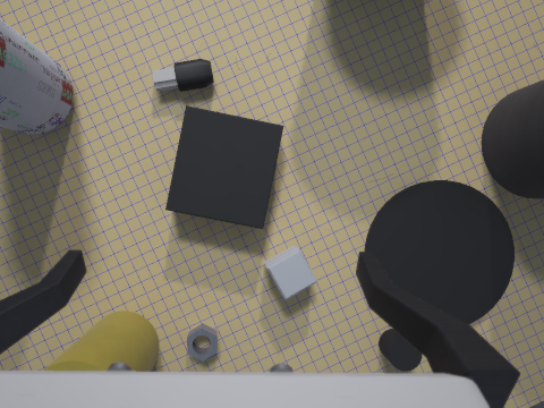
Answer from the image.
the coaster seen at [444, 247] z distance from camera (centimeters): 26.6
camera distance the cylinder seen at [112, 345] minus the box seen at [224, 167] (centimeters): -3.1
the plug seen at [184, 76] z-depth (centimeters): 23.8
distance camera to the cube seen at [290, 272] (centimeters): 23.7
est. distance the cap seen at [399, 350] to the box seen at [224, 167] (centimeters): 16.2
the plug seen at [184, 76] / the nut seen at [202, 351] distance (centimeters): 18.1
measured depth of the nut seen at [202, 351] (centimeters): 24.9
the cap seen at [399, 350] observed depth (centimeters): 24.8
